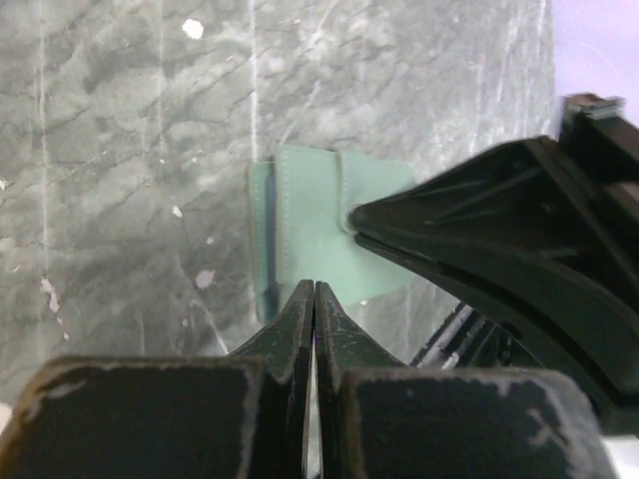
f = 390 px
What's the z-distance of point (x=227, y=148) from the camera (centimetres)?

15.9 centimetres

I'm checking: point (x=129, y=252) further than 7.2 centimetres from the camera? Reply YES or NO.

YES

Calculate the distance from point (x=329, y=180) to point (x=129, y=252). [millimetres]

94 millimetres

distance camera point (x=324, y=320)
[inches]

4.0 inches

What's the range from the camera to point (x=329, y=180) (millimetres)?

187 millimetres

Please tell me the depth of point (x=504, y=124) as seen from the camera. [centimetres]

37.0 centimetres

